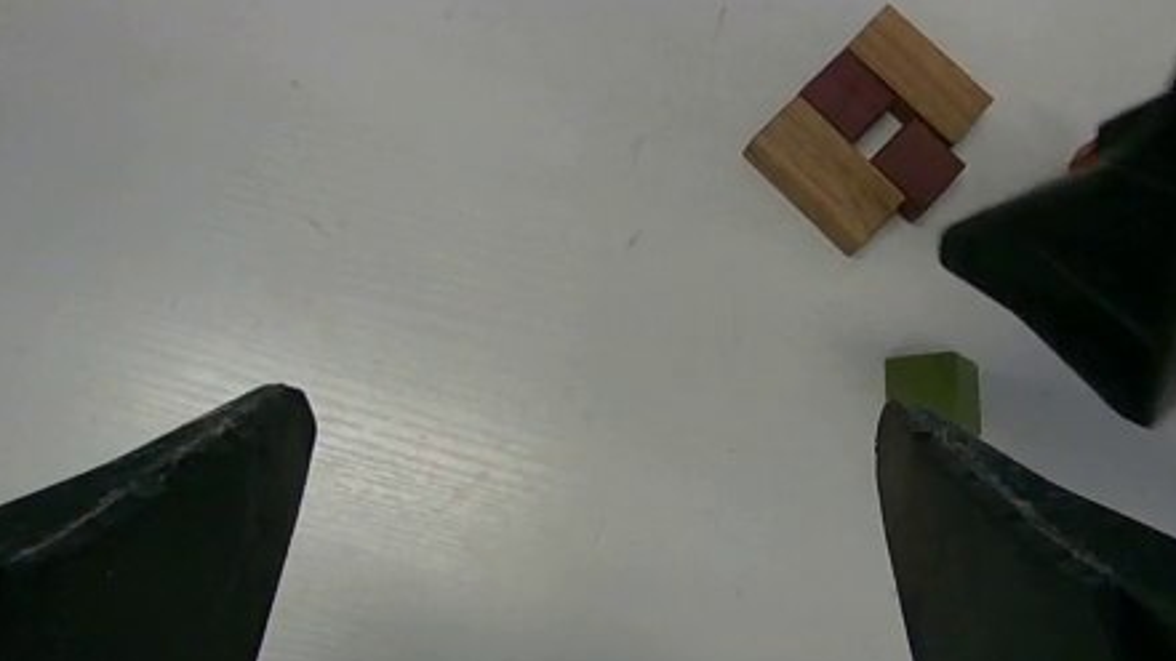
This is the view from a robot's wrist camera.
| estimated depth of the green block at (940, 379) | 0.394 m. |
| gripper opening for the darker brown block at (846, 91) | 0.028 m. |
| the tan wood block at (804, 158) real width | 0.032 m. |
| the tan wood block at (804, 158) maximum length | 0.059 m. |
